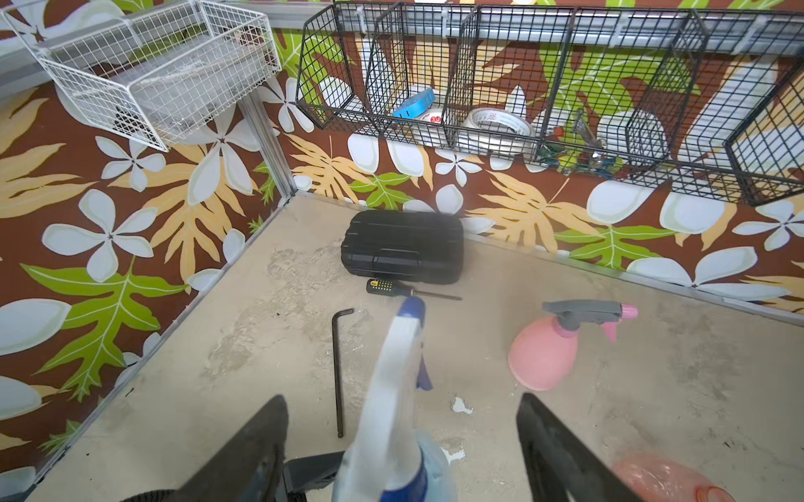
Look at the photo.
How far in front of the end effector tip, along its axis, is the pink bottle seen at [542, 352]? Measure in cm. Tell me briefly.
Roughly 23.2 centimetres.
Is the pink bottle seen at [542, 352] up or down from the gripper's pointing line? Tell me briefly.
Shift down.
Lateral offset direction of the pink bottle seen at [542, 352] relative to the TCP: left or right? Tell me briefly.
Right, no doubt.
